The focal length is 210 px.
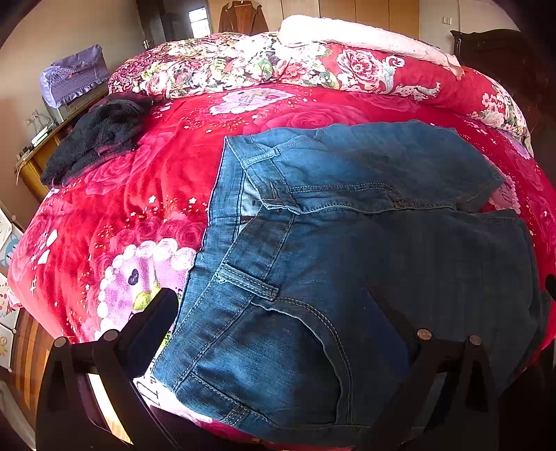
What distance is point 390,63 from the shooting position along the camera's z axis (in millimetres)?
393

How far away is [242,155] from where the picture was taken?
11.51 inches

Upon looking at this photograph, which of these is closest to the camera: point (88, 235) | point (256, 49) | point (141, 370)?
point (141, 370)

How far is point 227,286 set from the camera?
177 mm

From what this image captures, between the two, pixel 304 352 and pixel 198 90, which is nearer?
pixel 304 352

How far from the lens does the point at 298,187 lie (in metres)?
0.245

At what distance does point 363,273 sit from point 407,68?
629 mm

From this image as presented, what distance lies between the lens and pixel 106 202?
0.290 metres

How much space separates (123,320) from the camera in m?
0.175

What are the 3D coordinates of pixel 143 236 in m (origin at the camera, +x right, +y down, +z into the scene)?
(-0.155, 0.011, 0.233)

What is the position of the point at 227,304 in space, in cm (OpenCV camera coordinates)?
(-3.4, 6.4, 16.7)

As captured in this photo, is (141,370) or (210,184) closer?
(141,370)

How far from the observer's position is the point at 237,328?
0.151 meters

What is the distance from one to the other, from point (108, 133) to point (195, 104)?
25.4cm

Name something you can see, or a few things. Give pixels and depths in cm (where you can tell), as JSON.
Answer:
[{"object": "side table", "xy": [40, 160]}, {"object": "rolled floral quilt", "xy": [295, 66], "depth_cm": 48.2}, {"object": "dark garment", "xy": [94, 139], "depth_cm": 37.8}]

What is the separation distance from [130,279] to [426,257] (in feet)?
1.023

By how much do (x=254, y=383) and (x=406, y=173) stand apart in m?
0.304

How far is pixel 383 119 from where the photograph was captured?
354 millimetres
